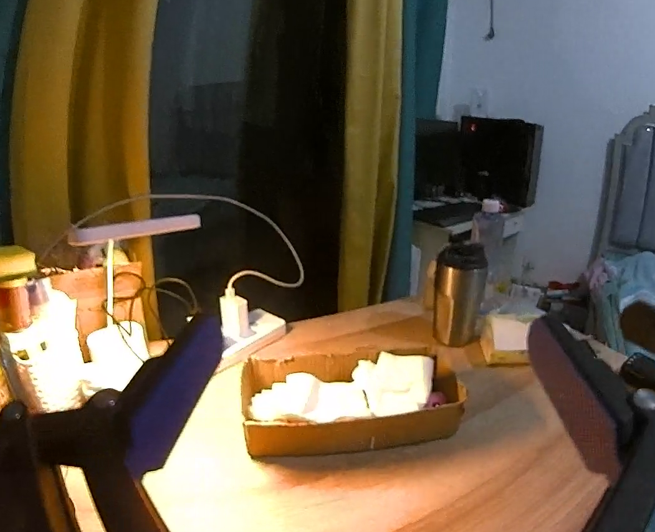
Between the white folded cloths seen at (349,389) and the spot at (417,318), the nearer to the camera turns out to be the white folded cloths seen at (349,389).
The tabletop seen at (374,514) is at a depth of 34 cm.
The cardboard box seen at (352,433) lies at roughly 40 cm from the camera.
